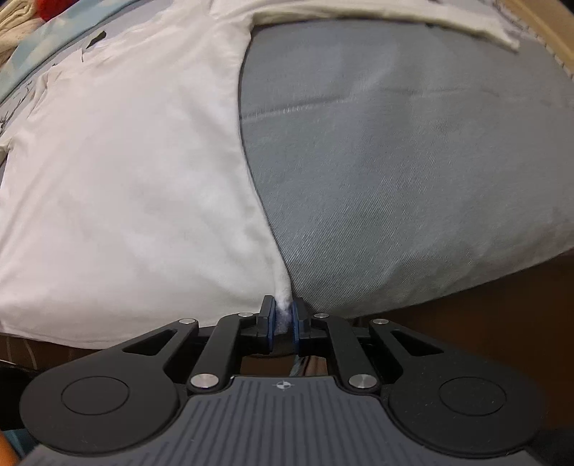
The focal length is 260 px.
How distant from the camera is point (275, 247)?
177mm

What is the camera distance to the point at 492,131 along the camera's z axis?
0.654 ft

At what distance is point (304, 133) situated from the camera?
0.214m

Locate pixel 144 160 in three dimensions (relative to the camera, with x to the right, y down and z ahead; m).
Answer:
(-0.130, -0.075, 0.221)

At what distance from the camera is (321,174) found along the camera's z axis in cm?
20.1

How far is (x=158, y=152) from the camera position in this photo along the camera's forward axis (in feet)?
0.728

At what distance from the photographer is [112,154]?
9.08 inches

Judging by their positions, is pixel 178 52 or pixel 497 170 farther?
pixel 178 52

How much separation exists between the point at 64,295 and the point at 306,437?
0.235m

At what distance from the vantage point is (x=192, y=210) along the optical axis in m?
0.200

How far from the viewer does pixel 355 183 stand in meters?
0.196

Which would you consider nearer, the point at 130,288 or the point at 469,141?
the point at 130,288

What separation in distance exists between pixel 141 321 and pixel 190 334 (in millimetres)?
114

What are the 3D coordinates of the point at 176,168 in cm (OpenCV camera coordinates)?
(-9.1, -6.2, 21.4)

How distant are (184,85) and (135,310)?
0.767ft

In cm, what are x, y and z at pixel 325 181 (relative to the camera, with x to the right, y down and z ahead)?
(3.2, -4.5, 19.9)

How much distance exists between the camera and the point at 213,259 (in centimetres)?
17.1

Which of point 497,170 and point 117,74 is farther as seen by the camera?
point 117,74

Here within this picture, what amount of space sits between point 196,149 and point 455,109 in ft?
0.849

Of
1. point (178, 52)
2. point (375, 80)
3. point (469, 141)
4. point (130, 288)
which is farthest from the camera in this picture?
point (178, 52)

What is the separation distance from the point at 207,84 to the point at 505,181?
0.314 m

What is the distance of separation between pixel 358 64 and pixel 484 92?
0.522ft

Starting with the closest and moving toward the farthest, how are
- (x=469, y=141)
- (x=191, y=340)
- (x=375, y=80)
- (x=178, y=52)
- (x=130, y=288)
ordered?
(x=191, y=340) < (x=130, y=288) < (x=469, y=141) < (x=375, y=80) < (x=178, y=52)
